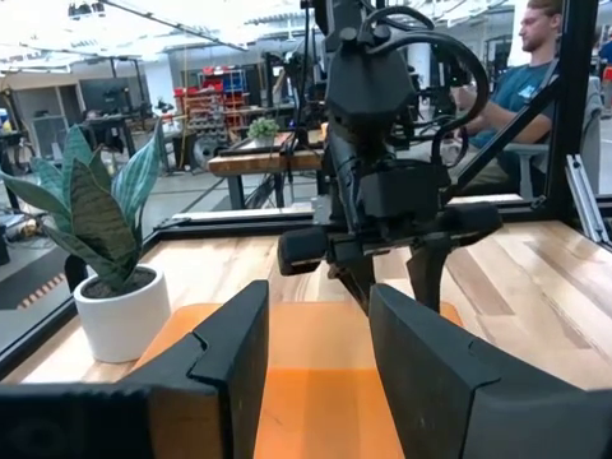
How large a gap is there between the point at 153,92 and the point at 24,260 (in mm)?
2459

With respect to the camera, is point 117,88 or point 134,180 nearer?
point 134,180

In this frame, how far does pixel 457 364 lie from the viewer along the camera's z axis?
6.5 centimetres

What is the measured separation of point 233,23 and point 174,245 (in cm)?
464.9

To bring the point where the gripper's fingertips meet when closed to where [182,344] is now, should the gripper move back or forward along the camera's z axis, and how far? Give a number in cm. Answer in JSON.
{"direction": "back", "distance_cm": 3.8}

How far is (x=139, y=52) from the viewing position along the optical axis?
4.67 meters

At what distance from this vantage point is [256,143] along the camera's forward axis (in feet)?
6.20

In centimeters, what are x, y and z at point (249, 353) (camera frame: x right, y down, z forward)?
(-1.1, 2.4, 7.9)

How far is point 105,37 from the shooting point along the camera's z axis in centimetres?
461.4

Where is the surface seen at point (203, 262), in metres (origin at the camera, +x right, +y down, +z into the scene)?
(-0.177, 0.056, 0.700)

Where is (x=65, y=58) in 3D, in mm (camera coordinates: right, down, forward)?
(-2784, -1984, 4626)

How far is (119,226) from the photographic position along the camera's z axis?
0.41m

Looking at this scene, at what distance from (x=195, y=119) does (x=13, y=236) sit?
2.19 meters

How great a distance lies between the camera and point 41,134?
14.707 ft

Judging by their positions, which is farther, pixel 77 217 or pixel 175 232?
pixel 175 232

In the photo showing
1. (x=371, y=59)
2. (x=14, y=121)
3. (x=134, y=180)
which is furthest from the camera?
(x=14, y=121)

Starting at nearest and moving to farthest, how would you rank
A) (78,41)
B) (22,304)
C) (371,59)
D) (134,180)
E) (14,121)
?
(371,59), (134,180), (22,304), (14,121), (78,41)

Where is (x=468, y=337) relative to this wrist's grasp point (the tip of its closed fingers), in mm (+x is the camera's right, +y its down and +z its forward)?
(24, -1, -35)

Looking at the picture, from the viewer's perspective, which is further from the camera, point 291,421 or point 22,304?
point 22,304

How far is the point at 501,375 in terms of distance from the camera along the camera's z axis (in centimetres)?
6.1

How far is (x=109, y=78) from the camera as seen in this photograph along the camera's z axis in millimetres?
4735

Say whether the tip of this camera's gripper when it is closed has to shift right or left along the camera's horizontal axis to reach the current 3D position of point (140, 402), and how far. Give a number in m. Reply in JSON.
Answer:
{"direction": "left", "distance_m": 0.020}

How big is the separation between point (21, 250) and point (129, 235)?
4078 mm

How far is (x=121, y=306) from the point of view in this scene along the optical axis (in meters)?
0.42

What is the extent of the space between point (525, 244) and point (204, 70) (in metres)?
4.60

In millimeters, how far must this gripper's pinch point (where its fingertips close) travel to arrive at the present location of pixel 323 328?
298

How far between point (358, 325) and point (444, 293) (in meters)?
0.18
